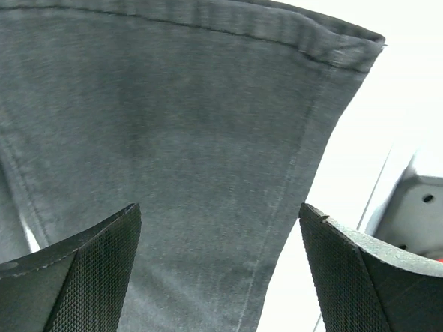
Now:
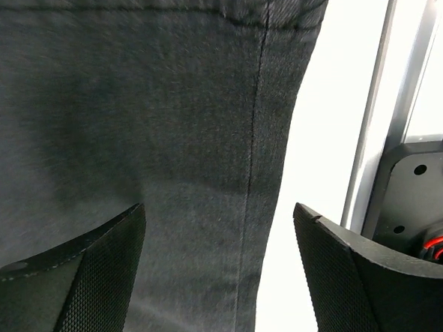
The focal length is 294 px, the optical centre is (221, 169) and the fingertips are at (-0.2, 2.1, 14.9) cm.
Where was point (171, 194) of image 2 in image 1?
[219, 182]
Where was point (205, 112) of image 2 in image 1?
[265, 119]
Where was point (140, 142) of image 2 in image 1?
[207, 134]
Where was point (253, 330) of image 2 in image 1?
[260, 315]
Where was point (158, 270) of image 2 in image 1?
[189, 247]
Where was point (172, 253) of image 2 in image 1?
[206, 234]
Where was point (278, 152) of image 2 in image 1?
[315, 162]
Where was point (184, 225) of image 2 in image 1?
[222, 210]
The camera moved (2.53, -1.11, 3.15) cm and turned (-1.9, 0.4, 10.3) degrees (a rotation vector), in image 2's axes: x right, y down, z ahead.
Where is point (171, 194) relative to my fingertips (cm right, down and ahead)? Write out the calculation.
In image 1: (219, 182)
Lens distortion: small
Without the rotation = (219, 182) rotated by (1.9, -0.4, -10.3) degrees = (218, 173)
Disparity in x = 218 − 171 = 47 px
Pixels from centre = 218 − 221 = -3 px
Depth = (focal length × move right − pixels from centre × move ahead) ÷ disparity = (294 × 2.53 − (-3) × 3.15) ÷ 47 = (743.82 − (-9.45)) ÷ 47 = 753.27 ÷ 47 = 16.0 cm
Right of the camera = (x − centre x) × depth ÷ focal length = (171 − 221) × 16.0 ÷ 294 = -2.7 cm
Down from the camera = (y − centre y) × depth ÷ focal length = (194 − 169) × 16.0 ÷ 294 = 1.4 cm
Offset = (right, down, depth) − fingertips = (-2.7, 1.4, 16.0) − (-0.2, 2.1, 14.9) = (-2.5, -0.7, 1.1) cm
Between the fingers? maybe
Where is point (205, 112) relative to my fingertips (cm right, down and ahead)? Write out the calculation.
In image 1: (265, 119)
Lens distortion: small
Without the rotation = (265, 119) rotated by (1.9, -0.4, -10.3) degrees = (253, 102)
Disparity in x = 253 − 205 = 48 px
Pixels from centre = 253 − 221 = 32 px
Depth = (focal length × move right − pixels from centre × move ahead) ÷ disparity = (294 × 2.53 − 32 × 3.15) ÷ 48 = (743.82 − 100.8) ÷ 48 = 643.02 ÷ 48 = 13.4 cm
Right of the camera = (x − centre x) × depth ÷ focal length = (205 − 221) × 13.4 ÷ 294 = -0.7 cm
Down from the camera = (y − centre y) × depth ÷ focal length = (112 − 169) × 13.4 ÷ 294 = -2.6 cm
Offset = (right, down, depth) − fingertips = (-0.7, -2.6, 13.4) − (-0.2, 2.1, 14.9) = (-0.5, -4.7, -1.5) cm
Between the fingers? no
